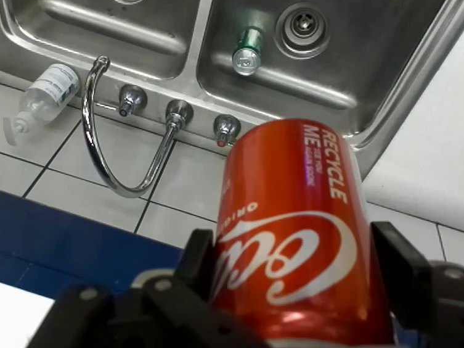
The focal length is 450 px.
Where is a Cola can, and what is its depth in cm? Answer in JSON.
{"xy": [296, 276], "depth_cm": 12.7}
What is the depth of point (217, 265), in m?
0.15
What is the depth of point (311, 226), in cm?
13.9
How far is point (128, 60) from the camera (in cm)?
92.9
